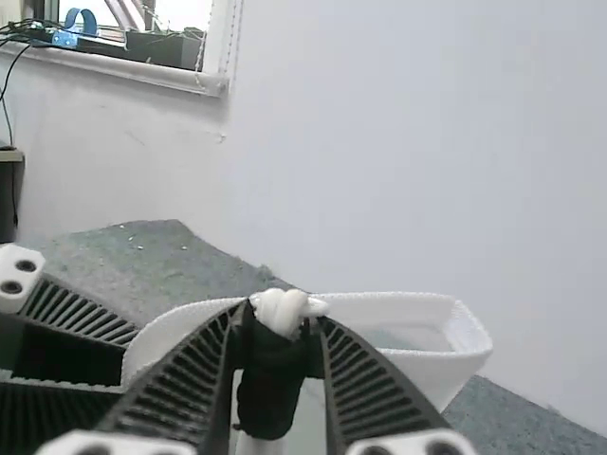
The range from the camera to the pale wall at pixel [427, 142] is 50.2 cm.
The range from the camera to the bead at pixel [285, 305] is 12.3 cm.
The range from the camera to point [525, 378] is 48.1 cm.
